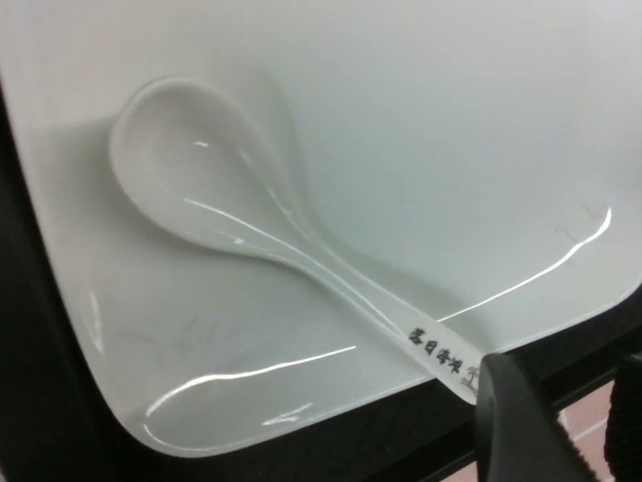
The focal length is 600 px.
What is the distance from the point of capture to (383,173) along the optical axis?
0.219 meters

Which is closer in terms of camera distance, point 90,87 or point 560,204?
point 90,87

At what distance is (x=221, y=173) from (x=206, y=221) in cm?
1.6

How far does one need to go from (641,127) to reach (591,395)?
0.133 metres

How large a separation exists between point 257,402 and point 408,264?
76 mm

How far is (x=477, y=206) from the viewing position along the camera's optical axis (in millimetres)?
239

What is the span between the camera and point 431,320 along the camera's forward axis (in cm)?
23.8

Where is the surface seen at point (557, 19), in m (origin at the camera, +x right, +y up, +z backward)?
(0.093, 0.087, -0.236)

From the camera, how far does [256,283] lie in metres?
0.209

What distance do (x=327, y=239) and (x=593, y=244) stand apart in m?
0.128

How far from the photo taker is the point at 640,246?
0.900 ft

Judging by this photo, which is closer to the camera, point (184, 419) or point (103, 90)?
point (103, 90)

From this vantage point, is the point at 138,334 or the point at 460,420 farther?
the point at 460,420

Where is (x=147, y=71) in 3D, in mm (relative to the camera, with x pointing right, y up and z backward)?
(-51, 50, -180)

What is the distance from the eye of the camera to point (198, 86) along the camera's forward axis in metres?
0.187

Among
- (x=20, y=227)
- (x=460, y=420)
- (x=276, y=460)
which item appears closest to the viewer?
(x=20, y=227)

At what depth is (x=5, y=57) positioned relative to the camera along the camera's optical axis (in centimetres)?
16.3

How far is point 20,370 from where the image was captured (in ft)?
0.565

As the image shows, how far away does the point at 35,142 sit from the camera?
171 mm

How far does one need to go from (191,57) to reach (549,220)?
160 millimetres

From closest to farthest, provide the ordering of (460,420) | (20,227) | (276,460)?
(20,227) → (276,460) → (460,420)

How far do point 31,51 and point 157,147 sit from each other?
41mm

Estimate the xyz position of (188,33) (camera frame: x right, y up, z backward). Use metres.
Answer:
(-0.039, 0.061, -0.182)
